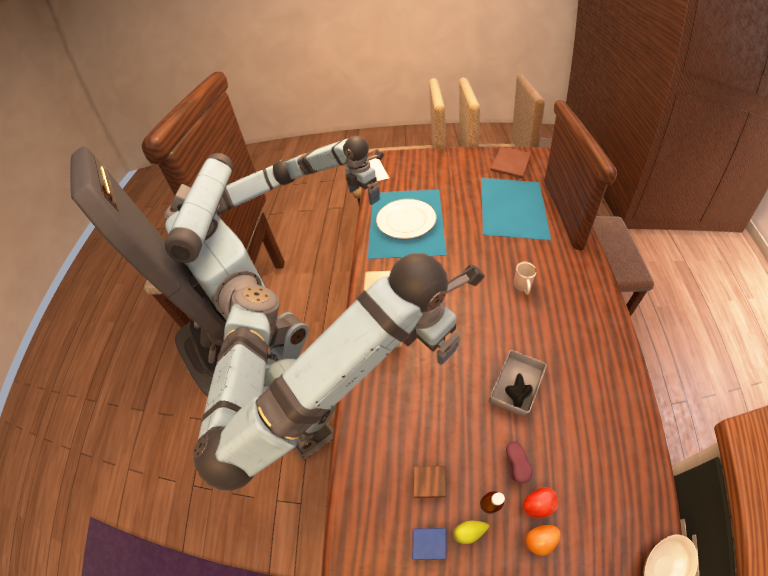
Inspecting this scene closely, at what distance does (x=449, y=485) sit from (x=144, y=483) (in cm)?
187.0

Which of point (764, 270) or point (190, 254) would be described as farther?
point (764, 270)

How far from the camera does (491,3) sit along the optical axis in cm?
265.0

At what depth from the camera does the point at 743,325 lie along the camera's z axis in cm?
182.4

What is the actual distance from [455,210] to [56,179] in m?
4.32

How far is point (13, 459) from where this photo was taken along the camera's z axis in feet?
5.62

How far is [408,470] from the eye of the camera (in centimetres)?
98.0

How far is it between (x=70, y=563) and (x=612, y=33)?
532.9 cm

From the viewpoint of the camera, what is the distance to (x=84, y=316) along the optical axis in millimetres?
2576

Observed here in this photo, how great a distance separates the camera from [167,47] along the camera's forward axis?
292.8 centimetres

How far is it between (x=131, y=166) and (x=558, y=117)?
5.13 m

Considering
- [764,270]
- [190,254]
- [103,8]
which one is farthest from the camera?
[103,8]

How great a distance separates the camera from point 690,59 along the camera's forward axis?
4.516ft

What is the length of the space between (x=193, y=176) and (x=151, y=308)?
166.6 cm

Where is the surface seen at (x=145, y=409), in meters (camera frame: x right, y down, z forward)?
(-1.551, 0.790, 1.994)

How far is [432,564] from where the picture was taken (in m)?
0.80

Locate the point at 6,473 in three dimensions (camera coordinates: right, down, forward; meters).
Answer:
(-3.081, 1.514, 1.629)

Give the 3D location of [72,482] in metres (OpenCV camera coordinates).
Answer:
(-2.110, 1.317, 1.652)

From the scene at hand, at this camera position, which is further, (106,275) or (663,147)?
(106,275)

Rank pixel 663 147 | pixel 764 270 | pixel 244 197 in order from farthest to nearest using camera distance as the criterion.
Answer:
pixel 764 270
pixel 663 147
pixel 244 197

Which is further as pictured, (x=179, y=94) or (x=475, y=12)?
(x=179, y=94)

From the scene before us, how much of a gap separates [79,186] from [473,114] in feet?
5.93

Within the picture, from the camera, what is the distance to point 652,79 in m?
1.72
